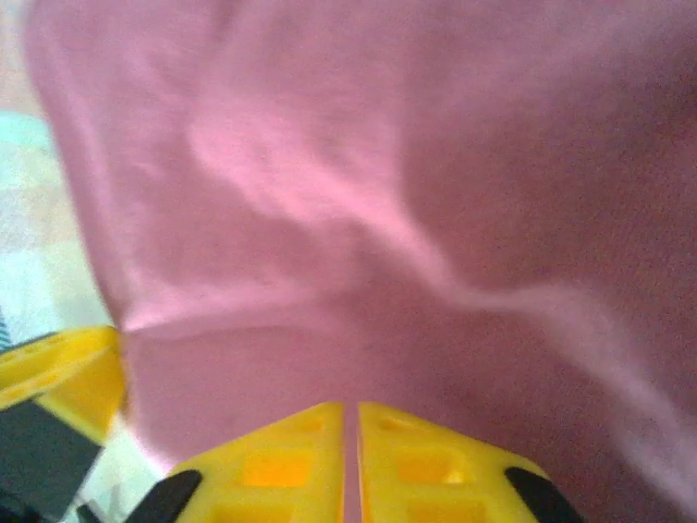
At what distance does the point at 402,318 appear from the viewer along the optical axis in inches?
4.60

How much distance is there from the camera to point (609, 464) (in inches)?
3.46

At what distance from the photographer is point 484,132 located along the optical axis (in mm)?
89

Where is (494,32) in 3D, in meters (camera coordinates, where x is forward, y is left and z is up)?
(0.082, -0.029, 0.045)

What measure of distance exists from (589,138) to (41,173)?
0.33 metres

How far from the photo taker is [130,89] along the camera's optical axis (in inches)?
7.01

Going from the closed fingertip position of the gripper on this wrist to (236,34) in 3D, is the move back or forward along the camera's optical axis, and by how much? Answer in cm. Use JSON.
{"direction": "forward", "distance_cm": 3.6}

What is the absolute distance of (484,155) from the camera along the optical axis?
0.09m

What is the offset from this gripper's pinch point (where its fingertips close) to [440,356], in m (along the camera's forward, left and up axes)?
(0.017, -0.023, 0.011)

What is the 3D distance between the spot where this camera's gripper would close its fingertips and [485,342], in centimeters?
3.7

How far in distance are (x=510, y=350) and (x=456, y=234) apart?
0.094 feet

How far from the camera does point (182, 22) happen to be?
0.14 metres

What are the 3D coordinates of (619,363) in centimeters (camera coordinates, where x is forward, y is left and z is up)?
(8.2, -5.3, -1.9)

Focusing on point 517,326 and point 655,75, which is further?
point 517,326

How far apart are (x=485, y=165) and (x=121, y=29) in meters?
0.16

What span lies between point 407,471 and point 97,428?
164 mm

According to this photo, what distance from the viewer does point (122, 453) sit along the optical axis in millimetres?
340

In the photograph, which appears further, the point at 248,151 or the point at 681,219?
the point at 248,151

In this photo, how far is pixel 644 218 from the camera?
2.90 inches

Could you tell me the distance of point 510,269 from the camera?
92 mm

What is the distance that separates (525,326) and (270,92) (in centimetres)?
9.6

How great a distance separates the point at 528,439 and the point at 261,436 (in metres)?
0.06

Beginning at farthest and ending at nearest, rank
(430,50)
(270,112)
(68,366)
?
(68,366)
(270,112)
(430,50)

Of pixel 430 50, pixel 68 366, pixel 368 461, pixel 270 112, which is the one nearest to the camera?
pixel 368 461

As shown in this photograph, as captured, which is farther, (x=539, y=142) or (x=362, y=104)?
(x=362, y=104)

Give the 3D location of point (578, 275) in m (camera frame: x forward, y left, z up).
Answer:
(0.083, -0.046, -0.002)

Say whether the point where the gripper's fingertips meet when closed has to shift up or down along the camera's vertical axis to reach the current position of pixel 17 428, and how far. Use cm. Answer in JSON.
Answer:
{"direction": "down", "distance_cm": 3.0}
